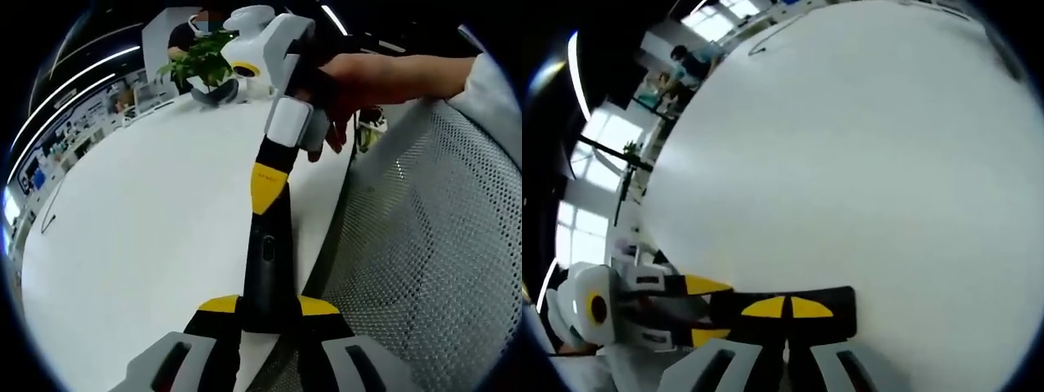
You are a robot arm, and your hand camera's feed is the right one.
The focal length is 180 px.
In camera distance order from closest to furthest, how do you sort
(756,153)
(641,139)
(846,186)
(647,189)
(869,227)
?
(869,227) < (846,186) < (756,153) < (647,189) < (641,139)

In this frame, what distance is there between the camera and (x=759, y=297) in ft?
0.437

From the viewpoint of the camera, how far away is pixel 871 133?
0.482 feet

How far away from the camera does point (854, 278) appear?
0.372 feet

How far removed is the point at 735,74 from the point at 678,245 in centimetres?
49.7

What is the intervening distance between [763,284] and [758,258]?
2.6 centimetres

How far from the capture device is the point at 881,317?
90 mm

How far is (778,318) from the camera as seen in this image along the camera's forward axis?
0.236 feet

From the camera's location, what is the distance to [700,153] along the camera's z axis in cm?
33.8

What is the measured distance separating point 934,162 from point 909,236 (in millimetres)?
67

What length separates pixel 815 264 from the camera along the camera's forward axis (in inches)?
5.25

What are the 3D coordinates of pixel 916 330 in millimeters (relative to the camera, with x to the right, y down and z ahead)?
(95, 92, 70)

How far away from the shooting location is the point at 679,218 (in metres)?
0.293

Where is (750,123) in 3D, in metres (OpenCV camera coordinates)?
(-0.052, -0.116, 0.265)

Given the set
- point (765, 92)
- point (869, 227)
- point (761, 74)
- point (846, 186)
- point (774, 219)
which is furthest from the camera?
point (761, 74)

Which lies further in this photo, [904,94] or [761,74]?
[761,74]

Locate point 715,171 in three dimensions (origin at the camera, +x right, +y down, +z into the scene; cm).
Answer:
(-10.7, -4.0, 26.8)

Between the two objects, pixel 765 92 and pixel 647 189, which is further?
pixel 647 189

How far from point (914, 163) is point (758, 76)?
368mm

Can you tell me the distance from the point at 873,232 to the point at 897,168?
0.188ft

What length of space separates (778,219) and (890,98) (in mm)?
180

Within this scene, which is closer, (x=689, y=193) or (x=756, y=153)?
(x=756, y=153)

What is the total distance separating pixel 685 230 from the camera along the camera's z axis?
0.265 meters
